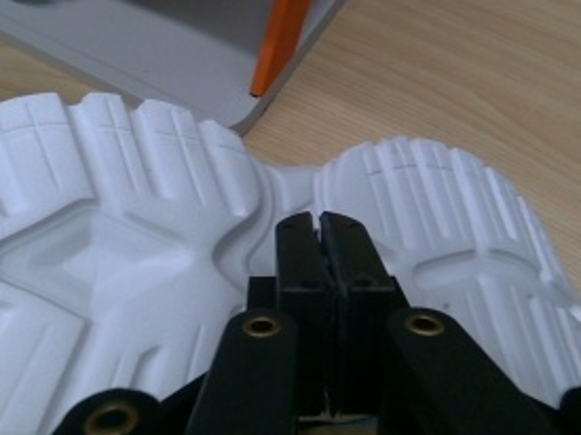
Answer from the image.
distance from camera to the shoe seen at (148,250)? 84mm.
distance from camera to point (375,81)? 262mm.
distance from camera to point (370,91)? 259mm.
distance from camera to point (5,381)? 82mm.
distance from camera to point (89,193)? 81mm.
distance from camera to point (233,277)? 92mm.
